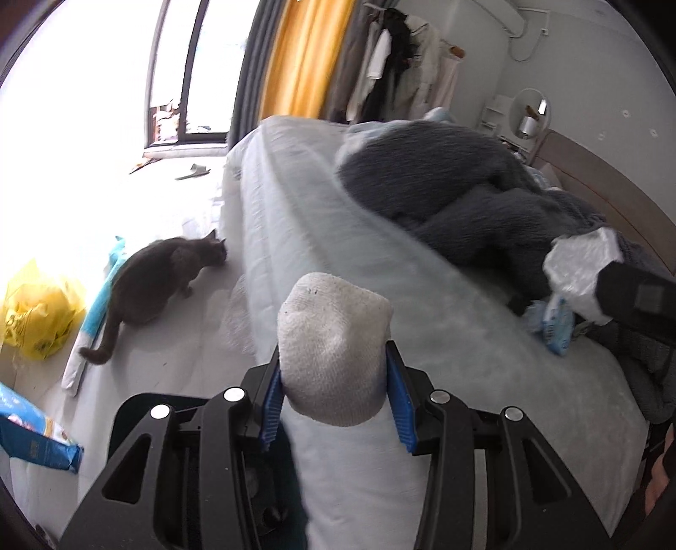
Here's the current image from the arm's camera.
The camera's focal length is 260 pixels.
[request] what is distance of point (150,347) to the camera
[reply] 53.3cm
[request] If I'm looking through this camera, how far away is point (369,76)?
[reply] 126.1cm
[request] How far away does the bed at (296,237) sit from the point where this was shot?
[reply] 28.1cm
